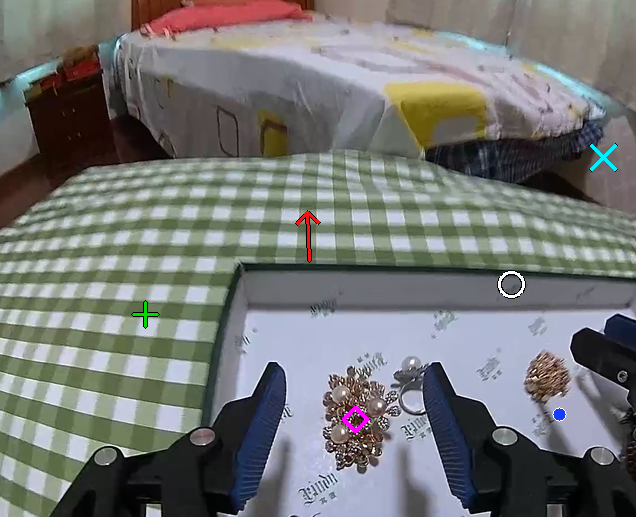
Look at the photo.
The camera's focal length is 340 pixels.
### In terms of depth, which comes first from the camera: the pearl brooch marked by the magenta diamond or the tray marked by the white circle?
The pearl brooch.

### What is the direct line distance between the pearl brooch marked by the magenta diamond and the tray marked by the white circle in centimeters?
13.2 cm.

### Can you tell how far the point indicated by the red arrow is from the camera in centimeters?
28.1 cm.

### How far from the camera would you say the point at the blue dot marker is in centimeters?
14.9 cm.

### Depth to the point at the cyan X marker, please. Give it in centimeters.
113.8 cm.

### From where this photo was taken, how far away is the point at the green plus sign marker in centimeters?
20.2 cm.

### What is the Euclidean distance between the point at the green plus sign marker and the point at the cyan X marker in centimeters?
179.5 cm.

